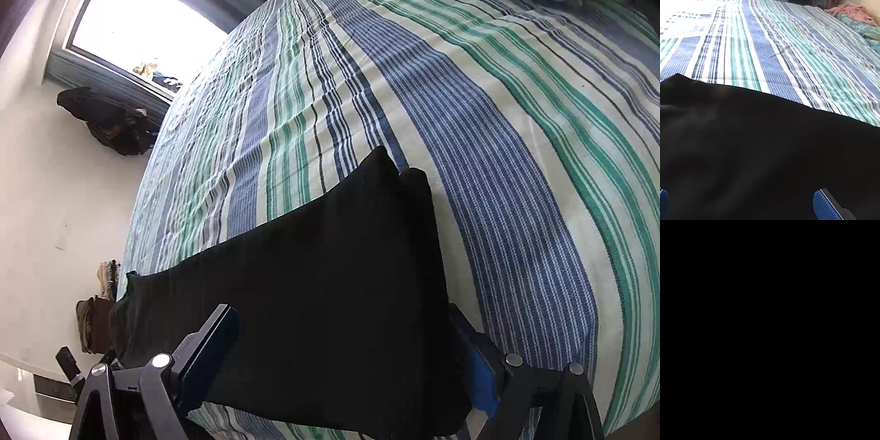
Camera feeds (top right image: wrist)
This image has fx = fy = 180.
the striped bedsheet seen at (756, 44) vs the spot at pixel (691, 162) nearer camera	The spot at pixel (691, 162).
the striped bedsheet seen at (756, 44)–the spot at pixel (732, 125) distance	33.2 centimetres.
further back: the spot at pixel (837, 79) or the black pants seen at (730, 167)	The spot at pixel (837, 79).
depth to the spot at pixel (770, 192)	15.7 centimetres.
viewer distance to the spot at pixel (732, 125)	20.8 centimetres.
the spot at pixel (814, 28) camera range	85.0 centimetres.
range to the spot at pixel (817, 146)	21.6 centimetres.
